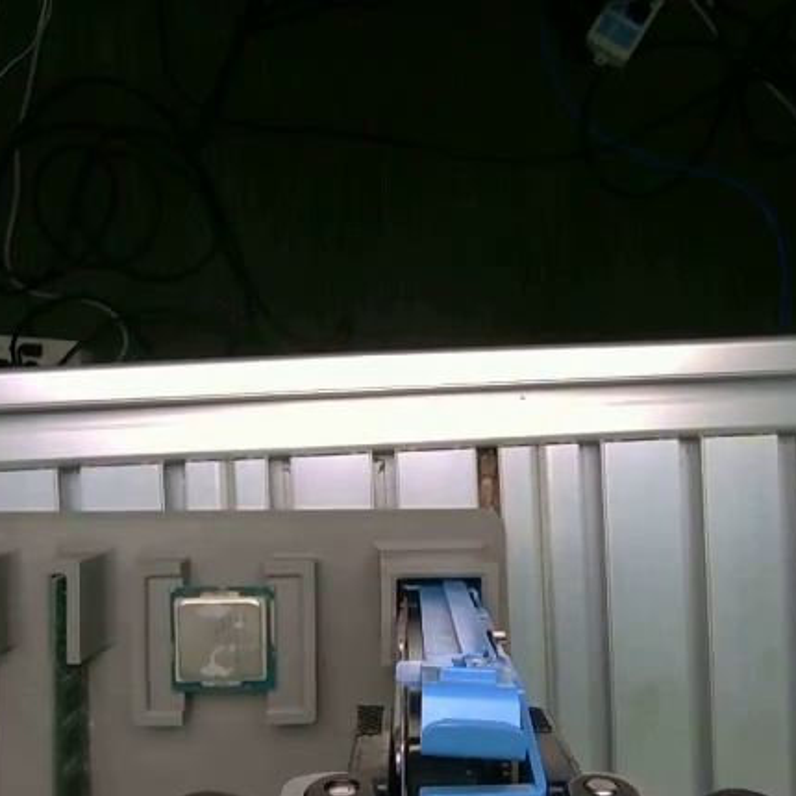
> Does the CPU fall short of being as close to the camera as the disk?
Yes.
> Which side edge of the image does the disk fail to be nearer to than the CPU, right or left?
Left.
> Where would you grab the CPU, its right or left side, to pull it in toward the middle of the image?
Right.
